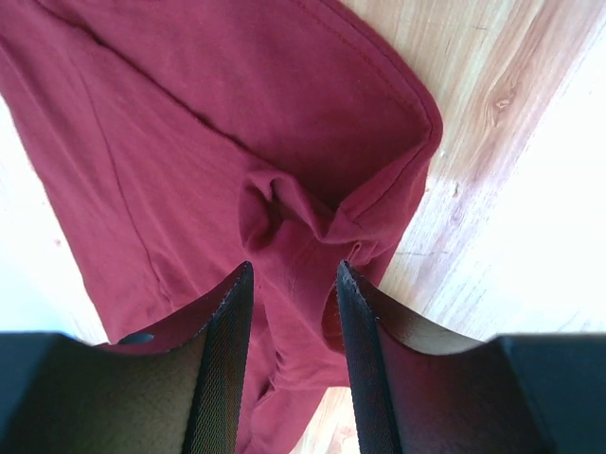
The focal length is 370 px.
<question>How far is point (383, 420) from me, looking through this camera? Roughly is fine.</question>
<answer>~3in.</answer>
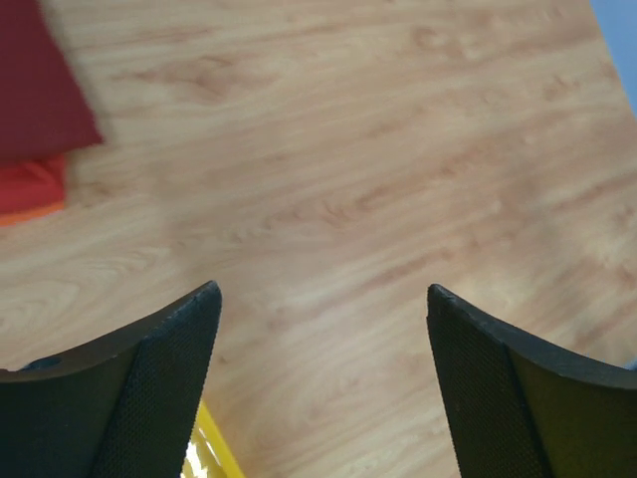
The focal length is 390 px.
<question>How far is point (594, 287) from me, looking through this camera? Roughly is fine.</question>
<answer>~23in.</answer>
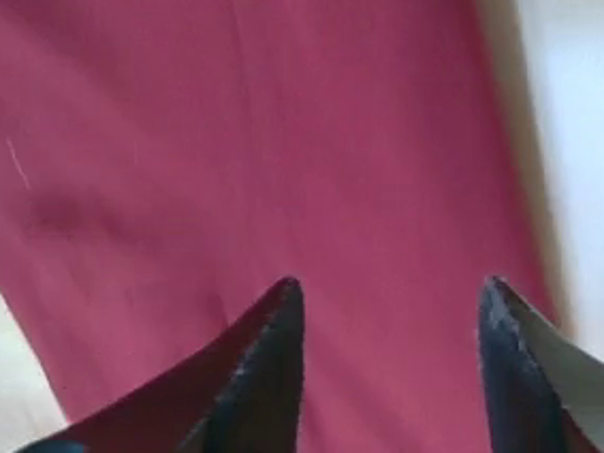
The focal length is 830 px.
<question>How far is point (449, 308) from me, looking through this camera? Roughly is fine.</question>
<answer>~9in.</answer>
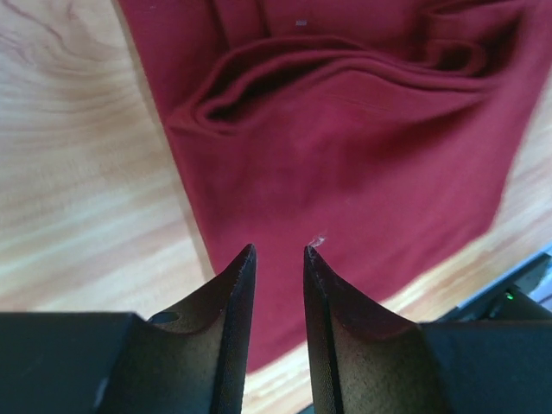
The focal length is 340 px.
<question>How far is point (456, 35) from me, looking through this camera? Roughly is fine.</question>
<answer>~7in.</answer>
